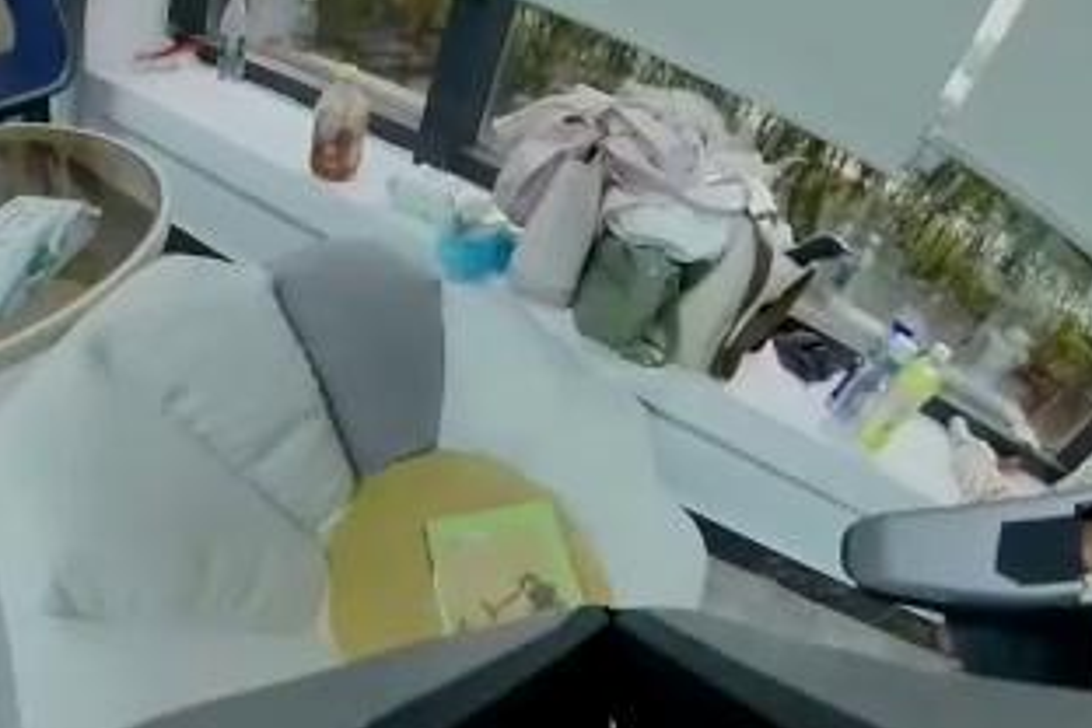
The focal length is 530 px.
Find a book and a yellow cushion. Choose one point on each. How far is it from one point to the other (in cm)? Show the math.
Book: pixel (505, 565), depth ≈ 59.1 cm
Yellow cushion: pixel (379, 554), depth ≈ 60.3 cm
Offset in the image plane ≈ 16.2 cm
Depth offset = 60.3 − 59.1 = 1.2 cm
Distance = √(offset in the image plane² + depth offset²) = √(16.2² + 1.2²) = 16.2 cm
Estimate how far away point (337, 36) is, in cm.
117.5
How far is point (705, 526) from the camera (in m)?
1.027
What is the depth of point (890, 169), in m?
0.790
